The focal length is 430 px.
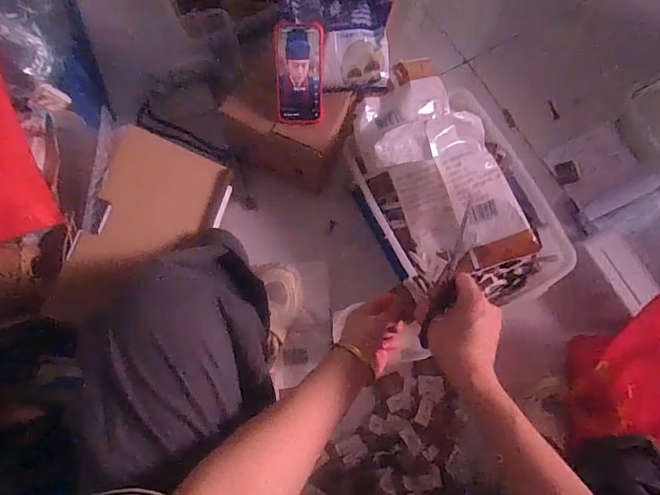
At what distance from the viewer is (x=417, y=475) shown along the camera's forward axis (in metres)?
0.779

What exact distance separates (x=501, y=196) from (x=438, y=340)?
0.377 m

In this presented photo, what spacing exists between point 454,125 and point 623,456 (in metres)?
0.530

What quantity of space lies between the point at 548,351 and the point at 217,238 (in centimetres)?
73.2

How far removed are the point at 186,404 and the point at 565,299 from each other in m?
0.791

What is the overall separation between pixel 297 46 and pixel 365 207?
296 mm

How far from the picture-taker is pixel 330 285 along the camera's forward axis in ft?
3.064

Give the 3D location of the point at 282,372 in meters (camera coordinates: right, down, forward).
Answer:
(-0.088, 0.233, 0.812)

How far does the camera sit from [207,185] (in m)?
0.664

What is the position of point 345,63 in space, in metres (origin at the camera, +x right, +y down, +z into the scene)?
(0.027, -0.309, 0.730)

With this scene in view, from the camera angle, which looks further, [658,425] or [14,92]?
[14,92]

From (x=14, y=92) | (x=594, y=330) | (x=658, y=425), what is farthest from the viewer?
(x=594, y=330)

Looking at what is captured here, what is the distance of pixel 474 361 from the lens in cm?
42.3

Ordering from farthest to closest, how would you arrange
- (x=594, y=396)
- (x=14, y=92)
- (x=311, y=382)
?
(x=594, y=396) → (x=14, y=92) → (x=311, y=382)

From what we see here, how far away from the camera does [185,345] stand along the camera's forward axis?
380 mm

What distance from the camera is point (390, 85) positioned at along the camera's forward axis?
0.792m

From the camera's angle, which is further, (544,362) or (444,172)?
(544,362)

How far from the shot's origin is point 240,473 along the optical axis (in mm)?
345

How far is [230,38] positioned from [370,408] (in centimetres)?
77.9

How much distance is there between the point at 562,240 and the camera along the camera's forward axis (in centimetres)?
79.6

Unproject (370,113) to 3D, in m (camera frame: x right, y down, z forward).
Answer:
(0.075, -0.247, 0.797)

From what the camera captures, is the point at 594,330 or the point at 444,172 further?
the point at 594,330

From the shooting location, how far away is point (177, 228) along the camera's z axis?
64.5 cm
